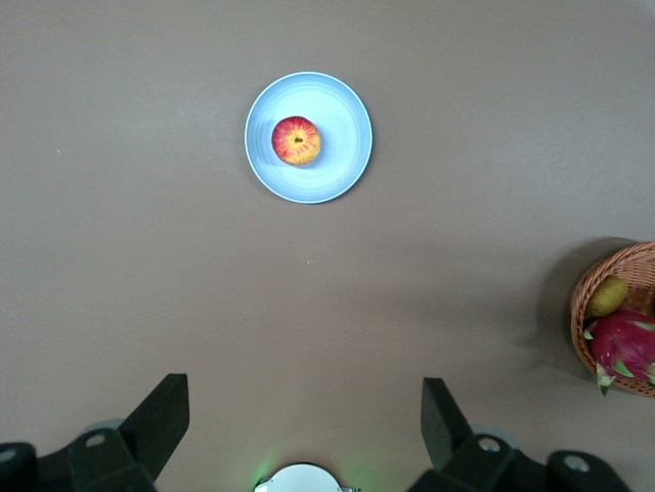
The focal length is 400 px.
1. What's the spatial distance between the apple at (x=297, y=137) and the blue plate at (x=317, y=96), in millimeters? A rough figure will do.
89
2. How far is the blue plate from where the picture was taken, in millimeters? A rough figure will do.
618
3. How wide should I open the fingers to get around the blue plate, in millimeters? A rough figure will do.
199
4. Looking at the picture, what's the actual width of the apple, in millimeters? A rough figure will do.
71
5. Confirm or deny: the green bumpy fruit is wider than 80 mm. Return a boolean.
False
